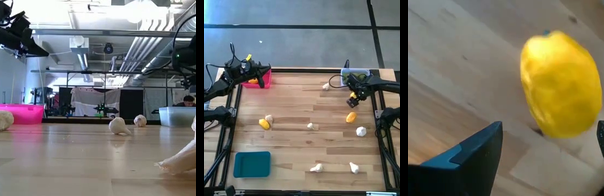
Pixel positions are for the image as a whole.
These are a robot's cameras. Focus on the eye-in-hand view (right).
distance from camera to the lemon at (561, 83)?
8.7 centimetres
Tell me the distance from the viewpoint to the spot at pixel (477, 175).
7.2 centimetres
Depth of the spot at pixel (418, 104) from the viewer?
13.8 centimetres
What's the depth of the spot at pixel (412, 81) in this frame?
13.4 centimetres
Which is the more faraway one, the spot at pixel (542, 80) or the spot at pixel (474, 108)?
the spot at pixel (474, 108)
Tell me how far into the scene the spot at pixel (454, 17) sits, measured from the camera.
12.2 centimetres
